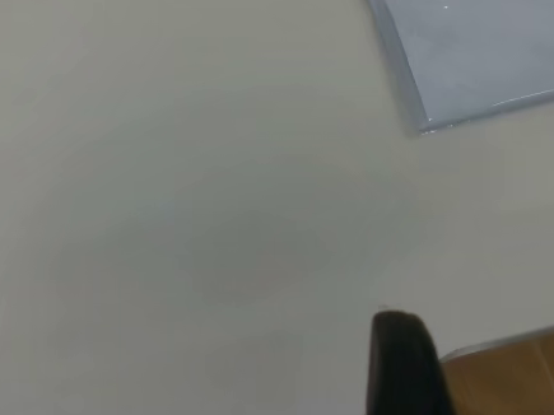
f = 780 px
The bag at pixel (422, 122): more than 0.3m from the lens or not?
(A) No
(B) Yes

(B) Yes

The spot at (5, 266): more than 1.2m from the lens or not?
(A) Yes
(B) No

(B) No

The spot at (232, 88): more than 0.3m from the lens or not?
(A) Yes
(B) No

(A) Yes

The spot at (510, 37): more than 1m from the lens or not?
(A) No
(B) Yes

(A) No

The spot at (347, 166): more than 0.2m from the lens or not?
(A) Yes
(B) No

(A) Yes

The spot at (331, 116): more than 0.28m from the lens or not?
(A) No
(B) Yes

(B) Yes

